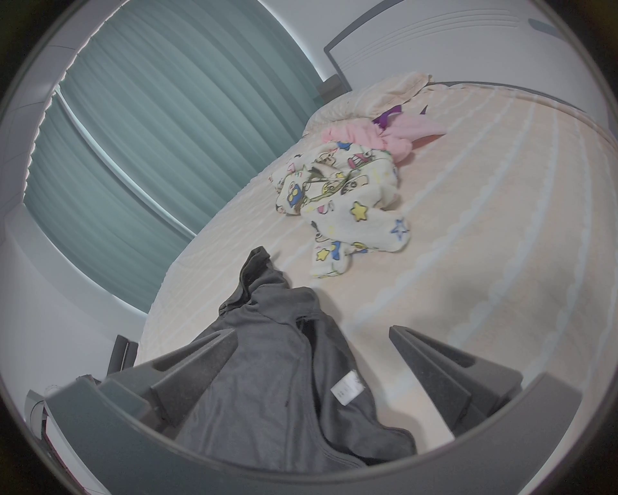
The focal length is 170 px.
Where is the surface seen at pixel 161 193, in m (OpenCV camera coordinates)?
(-1.276, -0.470, 1.115)

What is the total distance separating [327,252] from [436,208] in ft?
0.533

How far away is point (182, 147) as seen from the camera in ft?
3.286

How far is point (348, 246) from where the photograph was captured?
0.687 feet

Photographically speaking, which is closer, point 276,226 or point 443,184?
point 443,184

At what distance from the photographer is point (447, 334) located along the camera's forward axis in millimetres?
110

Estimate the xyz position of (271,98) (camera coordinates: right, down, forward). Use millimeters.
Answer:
(-297, -1188, 1040)

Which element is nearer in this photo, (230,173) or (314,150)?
(314,150)

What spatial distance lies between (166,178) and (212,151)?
46.3 cm

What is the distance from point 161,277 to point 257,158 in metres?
1.676

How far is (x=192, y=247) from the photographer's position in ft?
3.150

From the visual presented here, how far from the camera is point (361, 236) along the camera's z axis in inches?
7.46

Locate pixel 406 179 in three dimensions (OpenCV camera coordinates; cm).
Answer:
(16.8, -11.7, 24.9)

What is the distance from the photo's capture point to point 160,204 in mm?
1156

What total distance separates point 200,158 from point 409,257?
1.550 m

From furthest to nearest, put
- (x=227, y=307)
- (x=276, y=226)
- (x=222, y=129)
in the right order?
(x=222, y=129) → (x=276, y=226) → (x=227, y=307)

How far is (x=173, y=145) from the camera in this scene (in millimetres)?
966

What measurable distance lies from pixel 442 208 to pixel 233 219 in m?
0.720

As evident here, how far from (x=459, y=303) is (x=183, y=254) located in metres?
1.396

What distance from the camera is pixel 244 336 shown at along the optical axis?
0.235 metres

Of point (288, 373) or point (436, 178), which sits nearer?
point (288, 373)

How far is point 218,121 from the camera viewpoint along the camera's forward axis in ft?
3.288

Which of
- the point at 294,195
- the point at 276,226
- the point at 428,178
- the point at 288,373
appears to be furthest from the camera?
the point at 276,226
